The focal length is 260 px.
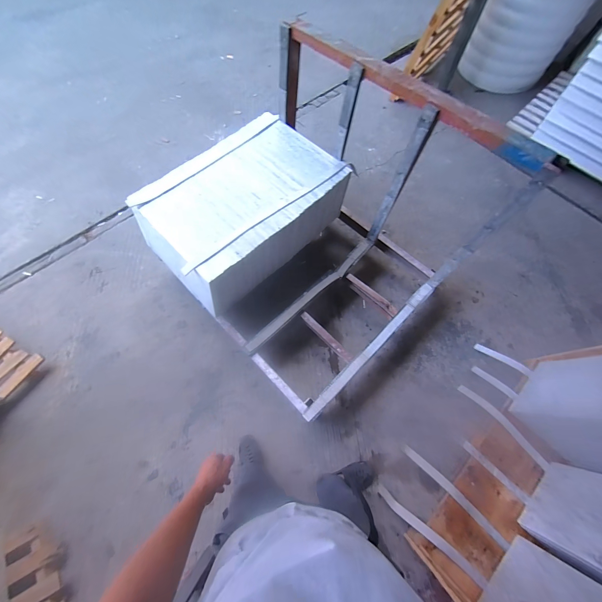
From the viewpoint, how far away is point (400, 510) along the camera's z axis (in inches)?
46.18

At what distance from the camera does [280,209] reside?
3.948 ft

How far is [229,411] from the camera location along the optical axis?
4.459 ft

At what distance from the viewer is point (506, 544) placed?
107.7 centimetres

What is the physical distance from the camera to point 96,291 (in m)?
1.620

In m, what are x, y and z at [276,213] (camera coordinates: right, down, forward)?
(-0.112, -0.395, 1.191)

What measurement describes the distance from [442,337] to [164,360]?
156.2 cm

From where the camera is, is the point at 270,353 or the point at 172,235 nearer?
the point at 172,235

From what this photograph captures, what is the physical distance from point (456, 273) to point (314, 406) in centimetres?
117.1

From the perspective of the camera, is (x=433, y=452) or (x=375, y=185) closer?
(x=433, y=452)

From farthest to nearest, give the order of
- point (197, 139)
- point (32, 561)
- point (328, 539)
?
point (197, 139)
point (32, 561)
point (328, 539)

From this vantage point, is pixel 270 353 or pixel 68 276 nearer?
pixel 270 353

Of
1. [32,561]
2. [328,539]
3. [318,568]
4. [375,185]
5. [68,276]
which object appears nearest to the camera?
[318,568]

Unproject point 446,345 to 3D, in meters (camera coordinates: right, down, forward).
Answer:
(0.819, 0.250, 1.482)

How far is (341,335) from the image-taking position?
1484 millimetres

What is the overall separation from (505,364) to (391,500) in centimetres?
90.8

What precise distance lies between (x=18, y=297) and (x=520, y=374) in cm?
289.8

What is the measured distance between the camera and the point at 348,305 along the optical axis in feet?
4.990

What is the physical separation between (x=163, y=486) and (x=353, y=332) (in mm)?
1216

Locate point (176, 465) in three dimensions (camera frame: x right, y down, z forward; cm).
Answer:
(-60.8, 80.0, 128.4)

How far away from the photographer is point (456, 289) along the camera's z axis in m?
1.603

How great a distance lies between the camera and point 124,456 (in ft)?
4.265

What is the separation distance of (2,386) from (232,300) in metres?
1.308
